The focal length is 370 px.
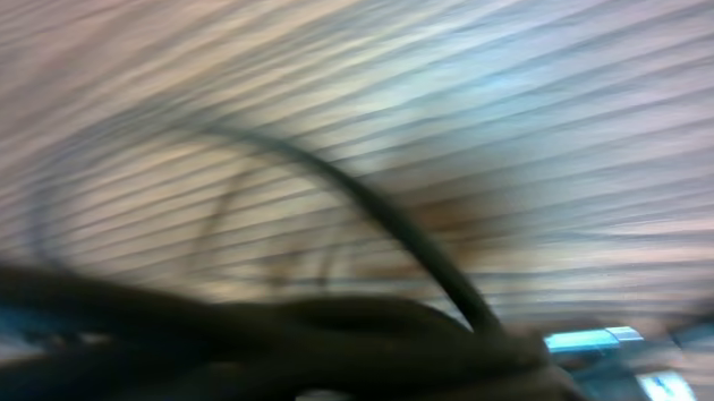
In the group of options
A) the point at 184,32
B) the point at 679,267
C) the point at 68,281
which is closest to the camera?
the point at 679,267

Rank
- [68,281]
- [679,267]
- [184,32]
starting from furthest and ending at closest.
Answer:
[68,281] → [184,32] → [679,267]

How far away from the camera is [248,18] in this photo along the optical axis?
0.482 ft

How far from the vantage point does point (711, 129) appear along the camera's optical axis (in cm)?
11.2

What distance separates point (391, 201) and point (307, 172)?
35mm

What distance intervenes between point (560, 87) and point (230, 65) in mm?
124

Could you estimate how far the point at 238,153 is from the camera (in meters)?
0.15

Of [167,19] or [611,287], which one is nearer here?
[611,287]

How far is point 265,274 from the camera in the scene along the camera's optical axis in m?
0.15

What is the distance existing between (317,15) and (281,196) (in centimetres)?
7.2

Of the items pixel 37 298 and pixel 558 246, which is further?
pixel 37 298

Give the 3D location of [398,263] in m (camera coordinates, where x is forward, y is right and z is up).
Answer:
(0.138, 0.015, -0.023)

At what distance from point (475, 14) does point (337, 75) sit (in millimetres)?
53

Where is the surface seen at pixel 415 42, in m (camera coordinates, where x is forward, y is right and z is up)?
(0.132, 0.021, 0.057)

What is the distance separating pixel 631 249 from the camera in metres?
0.12

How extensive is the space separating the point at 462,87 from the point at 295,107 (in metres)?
0.06

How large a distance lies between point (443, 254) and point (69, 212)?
0.18m

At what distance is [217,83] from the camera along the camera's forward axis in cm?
15.2

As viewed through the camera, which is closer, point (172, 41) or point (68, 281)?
point (172, 41)

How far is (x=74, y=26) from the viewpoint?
169 millimetres

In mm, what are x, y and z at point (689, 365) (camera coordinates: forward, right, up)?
(117, 105, -52)

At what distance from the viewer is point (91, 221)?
0.17 metres

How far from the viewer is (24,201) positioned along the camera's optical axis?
0.599 feet
